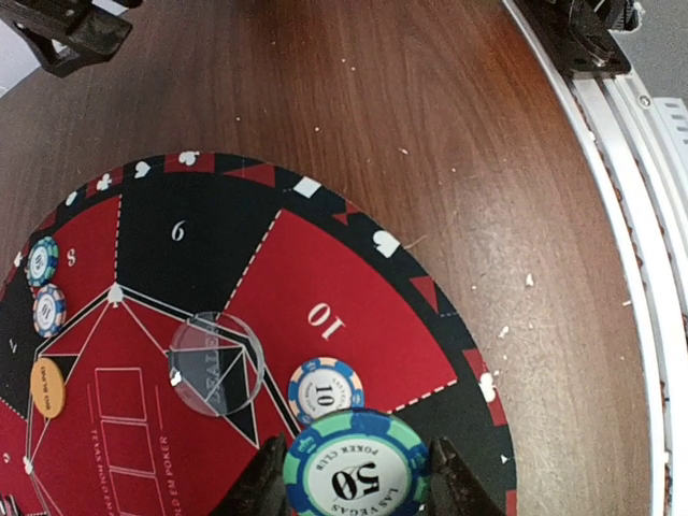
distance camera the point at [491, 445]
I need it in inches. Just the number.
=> 6.7
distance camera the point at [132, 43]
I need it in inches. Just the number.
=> 10.7
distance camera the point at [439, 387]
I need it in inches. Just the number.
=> 7.1
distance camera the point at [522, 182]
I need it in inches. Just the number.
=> 7.8
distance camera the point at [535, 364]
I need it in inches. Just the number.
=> 7.0
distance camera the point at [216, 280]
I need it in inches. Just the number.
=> 8.1
